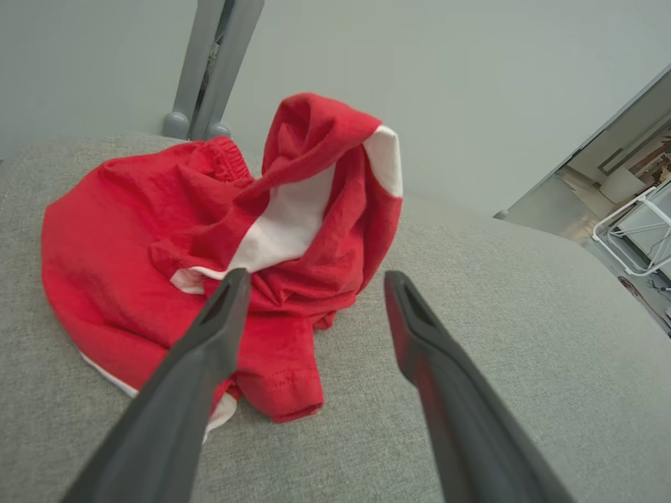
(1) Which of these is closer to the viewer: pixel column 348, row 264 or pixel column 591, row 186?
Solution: pixel column 348, row 264
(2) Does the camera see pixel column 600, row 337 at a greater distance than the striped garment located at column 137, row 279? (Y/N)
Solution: Y
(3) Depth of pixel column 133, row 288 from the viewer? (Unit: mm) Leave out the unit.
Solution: 165
